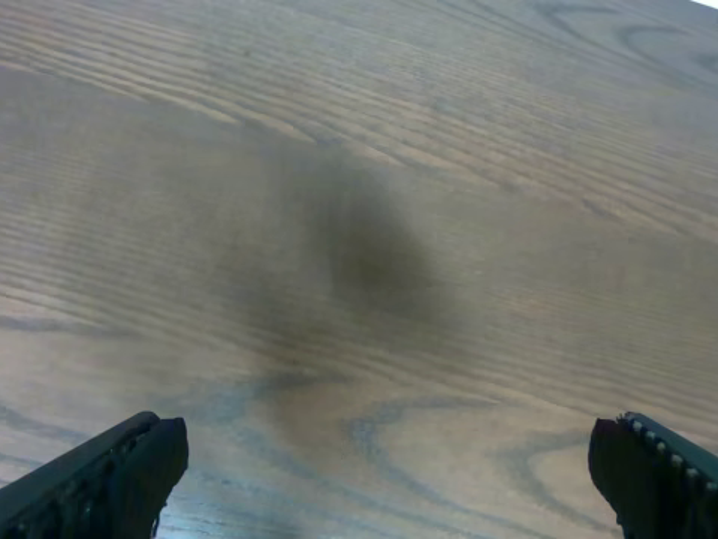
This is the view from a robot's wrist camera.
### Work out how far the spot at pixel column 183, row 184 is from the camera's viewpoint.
37.1 centimetres, roughly.

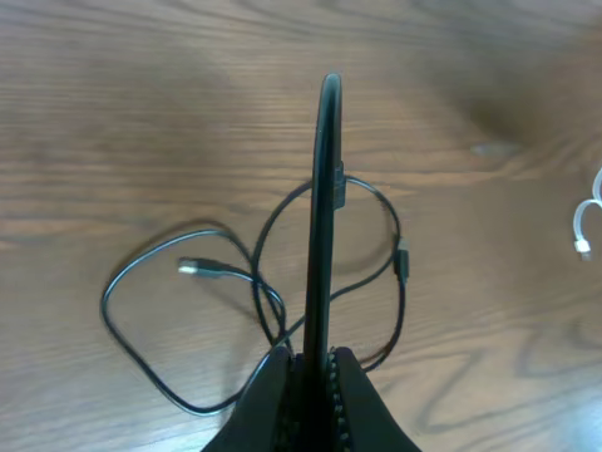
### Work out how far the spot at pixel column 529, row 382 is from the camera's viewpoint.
43.5 centimetres, roughly.

